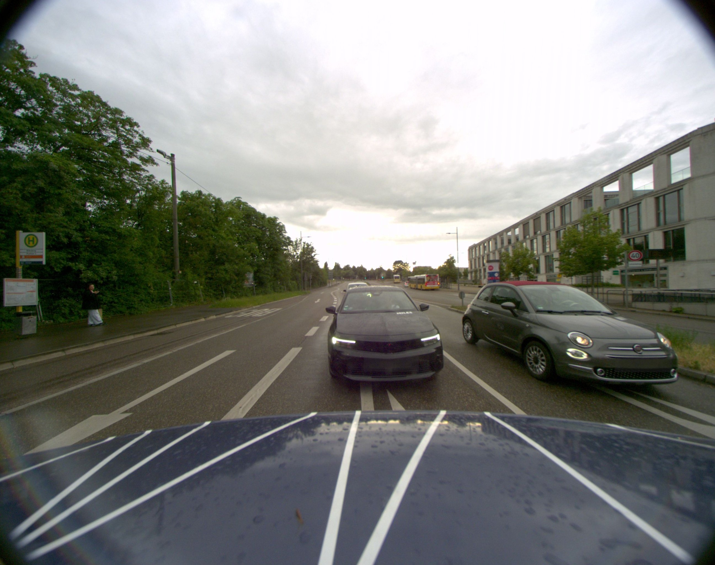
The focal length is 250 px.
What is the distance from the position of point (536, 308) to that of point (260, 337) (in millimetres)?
7641

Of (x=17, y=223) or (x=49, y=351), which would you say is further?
(x=17, y=223)

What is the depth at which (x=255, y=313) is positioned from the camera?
15.7 metres

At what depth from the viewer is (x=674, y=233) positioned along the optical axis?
2689cm

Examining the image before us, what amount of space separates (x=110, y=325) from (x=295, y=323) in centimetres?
819

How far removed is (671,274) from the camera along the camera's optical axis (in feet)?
85.6

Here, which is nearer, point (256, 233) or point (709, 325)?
point (709, 325)

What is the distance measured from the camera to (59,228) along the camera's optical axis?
9.49 m

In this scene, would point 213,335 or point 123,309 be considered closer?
point 213,335

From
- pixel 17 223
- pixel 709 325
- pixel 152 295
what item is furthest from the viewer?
pixel 152 295

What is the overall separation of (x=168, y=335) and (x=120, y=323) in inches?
165

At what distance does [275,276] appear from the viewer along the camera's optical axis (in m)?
40.2

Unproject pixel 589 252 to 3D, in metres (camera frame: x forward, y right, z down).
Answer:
(17.09, 15.67, -2.23)

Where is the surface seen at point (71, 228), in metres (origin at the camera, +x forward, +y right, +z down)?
(9.80, -11.23, -2.23)

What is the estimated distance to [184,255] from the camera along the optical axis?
843 inches

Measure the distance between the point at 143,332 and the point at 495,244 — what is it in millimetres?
79880

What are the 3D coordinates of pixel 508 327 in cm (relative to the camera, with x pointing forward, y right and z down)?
(450, 268, 75)

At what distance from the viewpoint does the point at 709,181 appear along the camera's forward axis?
75.8 feet

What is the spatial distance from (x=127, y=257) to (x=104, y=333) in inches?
257

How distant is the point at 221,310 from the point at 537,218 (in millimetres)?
58627

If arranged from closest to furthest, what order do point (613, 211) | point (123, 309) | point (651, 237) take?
1. point (123, 309)
2. point (651, 237)
3. point (613, 211)

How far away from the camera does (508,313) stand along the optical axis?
4372 mm

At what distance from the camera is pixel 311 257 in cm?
6570
